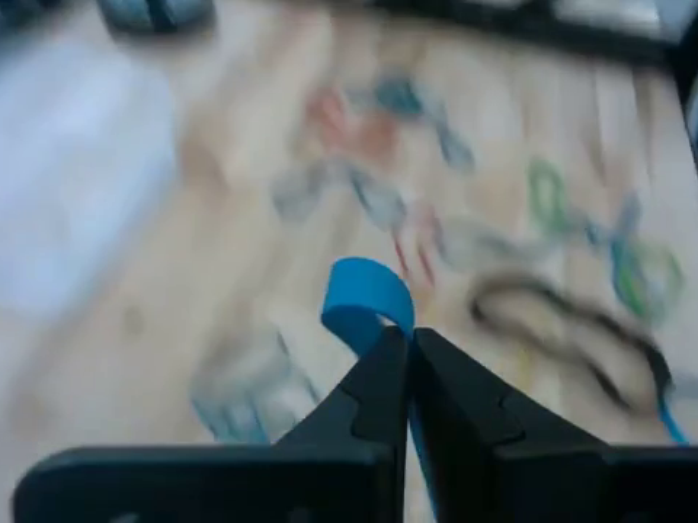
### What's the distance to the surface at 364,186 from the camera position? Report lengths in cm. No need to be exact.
42 cm or so.

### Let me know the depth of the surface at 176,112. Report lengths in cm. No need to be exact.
46 cm from the camera.

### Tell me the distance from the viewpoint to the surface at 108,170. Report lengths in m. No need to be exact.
It's 0.41 m away.

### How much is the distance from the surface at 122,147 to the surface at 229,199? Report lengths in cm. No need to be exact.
It's about 12 cm.

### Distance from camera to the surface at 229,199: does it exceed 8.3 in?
yes

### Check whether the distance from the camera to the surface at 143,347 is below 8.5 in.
no

